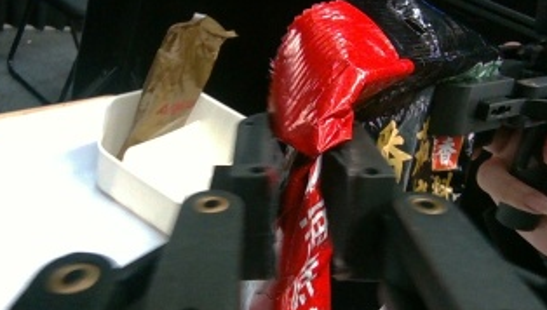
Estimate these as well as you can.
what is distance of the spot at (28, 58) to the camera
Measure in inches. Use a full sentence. From where the picture was taken, the spot at (28, 58) is about 73.4 in away.
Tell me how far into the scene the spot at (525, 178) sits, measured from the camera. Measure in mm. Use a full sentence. Looking through the camera, the spot at (525, 178) is about 236 mm away.
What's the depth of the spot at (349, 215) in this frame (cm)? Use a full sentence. The spot at (349, 215) sits 8.0 cm from the camera.
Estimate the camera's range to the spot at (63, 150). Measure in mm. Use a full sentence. From where the picture was taken, the spot at (63, 150) is about 405 mm away.
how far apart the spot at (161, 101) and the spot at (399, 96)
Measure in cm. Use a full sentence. The actual distance between the spot at (161, 101) and the spot at (399, 96) is close to 25.5 cm.
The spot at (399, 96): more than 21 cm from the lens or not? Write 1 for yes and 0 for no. 0
